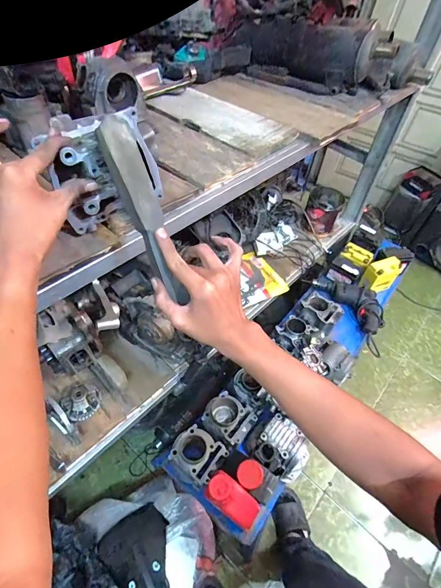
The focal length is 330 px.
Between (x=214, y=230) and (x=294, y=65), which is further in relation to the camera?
(x=214, y=230)

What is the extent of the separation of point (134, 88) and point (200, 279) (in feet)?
1.85

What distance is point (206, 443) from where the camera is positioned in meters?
0.81

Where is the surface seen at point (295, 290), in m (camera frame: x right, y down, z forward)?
(0.323, -0.016, 1.403)

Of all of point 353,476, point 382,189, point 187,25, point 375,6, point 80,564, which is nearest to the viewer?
point 353,476

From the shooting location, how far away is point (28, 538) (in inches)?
8.59

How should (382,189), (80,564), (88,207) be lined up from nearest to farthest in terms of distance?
1. (88,207)
2. (80,564)
3. (382,189)

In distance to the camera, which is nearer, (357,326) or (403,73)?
(403,73)

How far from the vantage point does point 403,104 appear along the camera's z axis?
112.6 centimetres

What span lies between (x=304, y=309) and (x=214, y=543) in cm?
80.1

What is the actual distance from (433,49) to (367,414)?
1.22 meters

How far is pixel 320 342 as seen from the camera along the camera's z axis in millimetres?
970

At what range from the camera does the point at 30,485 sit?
0.781ft

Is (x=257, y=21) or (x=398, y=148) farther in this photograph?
(x=398, y=148)

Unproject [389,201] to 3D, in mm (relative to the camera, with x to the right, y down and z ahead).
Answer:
(1127, -616, 2173)

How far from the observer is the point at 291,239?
128.9 centimetres

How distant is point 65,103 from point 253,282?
0.77 metres

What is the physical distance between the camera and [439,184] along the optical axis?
1.91m

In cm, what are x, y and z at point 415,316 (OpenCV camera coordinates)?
(104.0, 11.8, 174.3)

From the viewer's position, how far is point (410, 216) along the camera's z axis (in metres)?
2.02

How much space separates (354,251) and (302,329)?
0.44 meters

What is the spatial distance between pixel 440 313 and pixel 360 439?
1754 millimetres

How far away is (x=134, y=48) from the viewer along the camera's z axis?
85.2 centimetres
